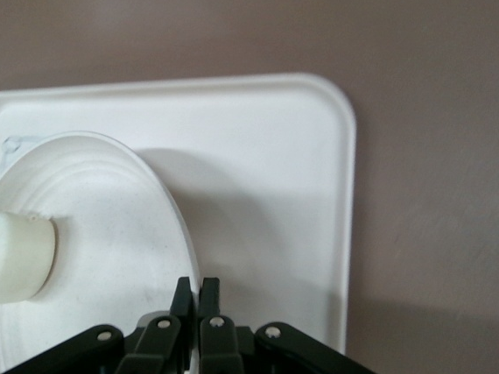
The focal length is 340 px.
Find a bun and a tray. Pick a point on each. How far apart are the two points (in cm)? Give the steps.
Bun: pixel (6, 257), depth ~ 19.2 cm
Tray: pixel (289, 155), depth ~ 19.4 cm
Offset in the image plane ~ 17.2 cm
Depth offset = 19.4 - 19.2 = 0.2 cm
Total distance = sqrt(offset in the image plane**2 + depth offset**2) = sqrt(17.2**2 + 0.2**2) = 17.2 cm
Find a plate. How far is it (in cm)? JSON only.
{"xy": [105, 215], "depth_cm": 20.3}
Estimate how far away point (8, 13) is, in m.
0.309
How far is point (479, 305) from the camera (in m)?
0.159
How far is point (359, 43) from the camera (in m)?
0.195
